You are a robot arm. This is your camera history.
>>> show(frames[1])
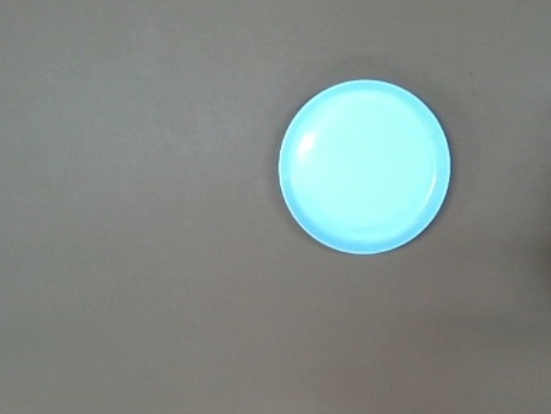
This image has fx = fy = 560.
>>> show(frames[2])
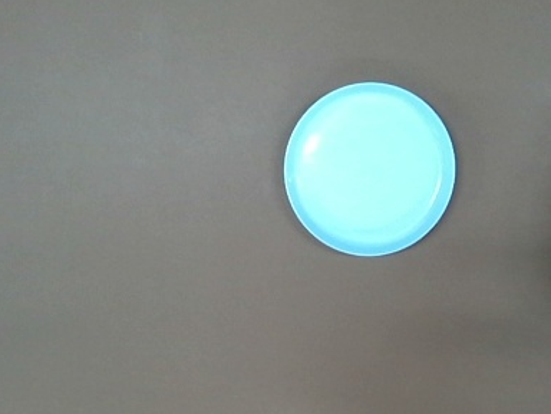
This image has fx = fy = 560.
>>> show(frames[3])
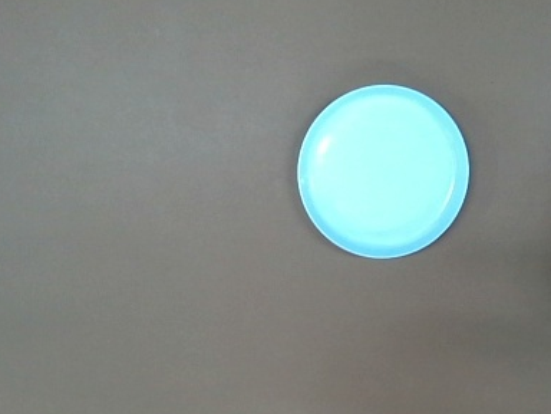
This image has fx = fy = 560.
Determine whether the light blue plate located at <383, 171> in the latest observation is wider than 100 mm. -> yes
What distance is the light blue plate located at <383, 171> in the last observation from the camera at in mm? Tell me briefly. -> That's 615 mm.
